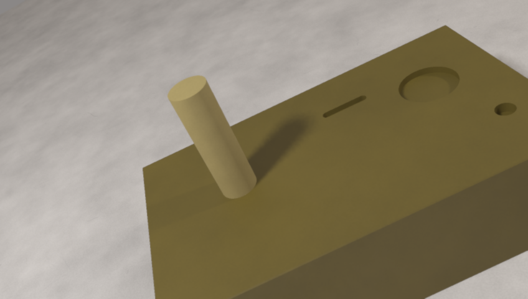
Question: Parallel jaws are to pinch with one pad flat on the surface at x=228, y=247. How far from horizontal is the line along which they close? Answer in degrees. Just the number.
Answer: 90

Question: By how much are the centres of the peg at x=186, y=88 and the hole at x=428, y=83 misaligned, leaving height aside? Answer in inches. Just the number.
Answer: 4.3

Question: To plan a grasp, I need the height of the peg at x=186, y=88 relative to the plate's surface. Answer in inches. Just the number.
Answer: 2.4

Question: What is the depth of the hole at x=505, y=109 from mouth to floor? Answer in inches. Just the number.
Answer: 0.2

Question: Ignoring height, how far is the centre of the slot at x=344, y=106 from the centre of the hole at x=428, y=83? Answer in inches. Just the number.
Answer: 1.7

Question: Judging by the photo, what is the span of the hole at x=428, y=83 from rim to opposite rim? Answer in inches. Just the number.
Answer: 1.2

